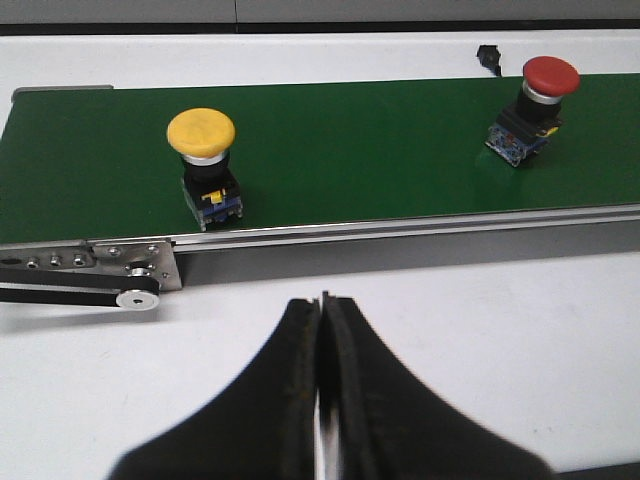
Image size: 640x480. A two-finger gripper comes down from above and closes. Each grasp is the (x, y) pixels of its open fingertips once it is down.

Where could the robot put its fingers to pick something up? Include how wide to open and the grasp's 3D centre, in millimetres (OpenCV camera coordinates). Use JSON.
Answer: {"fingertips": [[156, 170], [254, 155]], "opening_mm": 60, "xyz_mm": [-71, -34, 306]}

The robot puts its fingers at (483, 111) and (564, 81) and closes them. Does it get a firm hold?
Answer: Yes

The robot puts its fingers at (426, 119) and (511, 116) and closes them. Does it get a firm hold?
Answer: No

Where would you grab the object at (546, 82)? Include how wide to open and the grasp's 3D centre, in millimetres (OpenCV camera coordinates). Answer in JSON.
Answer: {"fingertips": [[495, 90], [575, 122]], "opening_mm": 59, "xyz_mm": [154, -80, 356]}

